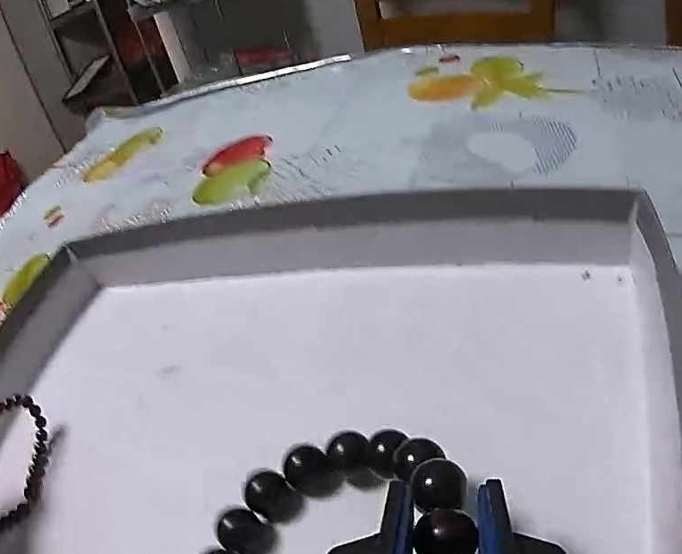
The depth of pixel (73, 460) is 21cm.
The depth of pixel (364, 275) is 23cm.
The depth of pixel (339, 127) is 38cm.
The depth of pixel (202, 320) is 25cm.
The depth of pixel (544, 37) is 92cm.
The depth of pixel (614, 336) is 18cm.
